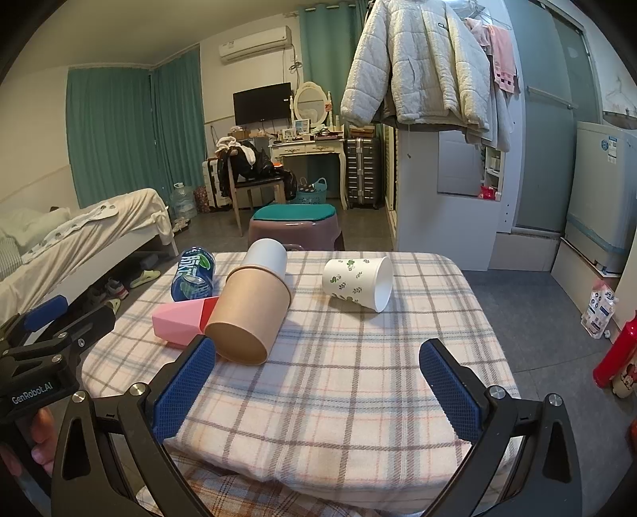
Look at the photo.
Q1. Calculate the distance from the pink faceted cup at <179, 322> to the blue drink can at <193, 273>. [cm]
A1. I'd say 9.6 centimeters.

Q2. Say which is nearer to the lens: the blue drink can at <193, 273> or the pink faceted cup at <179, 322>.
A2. The pink faceted cup is nearer the lens.

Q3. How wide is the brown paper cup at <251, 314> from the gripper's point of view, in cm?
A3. Close to 7.4 centimeters.

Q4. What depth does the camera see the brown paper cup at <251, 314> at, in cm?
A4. Approximately 23.6 centimeters.

